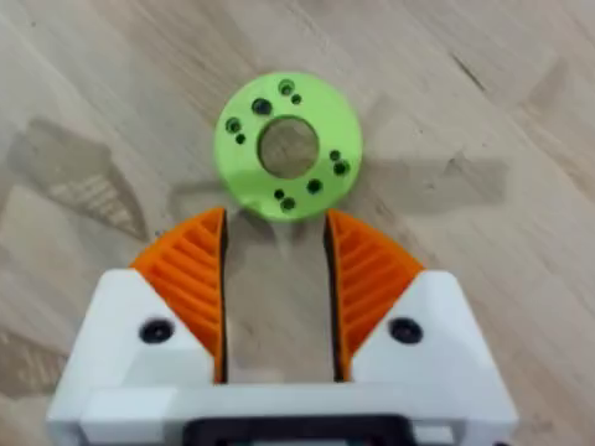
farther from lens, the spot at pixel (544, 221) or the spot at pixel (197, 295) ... the spot at pixel (544, 221)
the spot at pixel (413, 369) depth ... 5 inches
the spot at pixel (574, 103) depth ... 11 inches
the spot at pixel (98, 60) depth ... 11 inches
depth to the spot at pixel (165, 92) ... 11 inches
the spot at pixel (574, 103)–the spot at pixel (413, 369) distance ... 9 inches
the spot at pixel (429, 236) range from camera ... 12 inches
